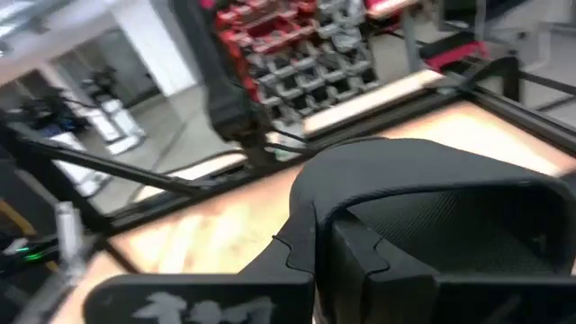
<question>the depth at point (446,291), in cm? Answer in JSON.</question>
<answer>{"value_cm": 3.5}</answer>
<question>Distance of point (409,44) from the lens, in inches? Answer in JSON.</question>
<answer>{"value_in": 90.0}</answer>
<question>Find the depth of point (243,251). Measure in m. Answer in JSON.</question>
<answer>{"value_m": 0.398}</answer>
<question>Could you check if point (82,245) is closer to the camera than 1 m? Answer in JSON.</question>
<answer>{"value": true}</answer>
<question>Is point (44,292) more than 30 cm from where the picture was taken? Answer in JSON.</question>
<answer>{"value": true}</answer>
